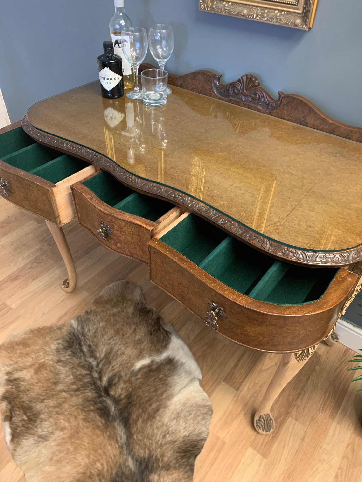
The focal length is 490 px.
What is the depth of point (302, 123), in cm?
132.5
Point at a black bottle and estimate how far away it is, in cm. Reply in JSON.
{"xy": [110, 72], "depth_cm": 140.1}
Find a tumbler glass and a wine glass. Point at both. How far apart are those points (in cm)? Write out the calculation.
Tumbler glass: at (154, 86), depth ≈ 143.9 cm
Wine glass: at (134, 53), depth ≈ 141.0 cm
Offset across the image ≈ 10.4 cm
Depth offset = 143.9 - 141.0 = 2.9 cm
Distance = √(offset across the image² + depth offset²) = √(10.4² + 2.9²) = 10.8 cm
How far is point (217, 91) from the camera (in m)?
1.442
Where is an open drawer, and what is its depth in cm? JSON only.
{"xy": [247, 286], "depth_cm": 116.6}
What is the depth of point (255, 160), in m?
1.207
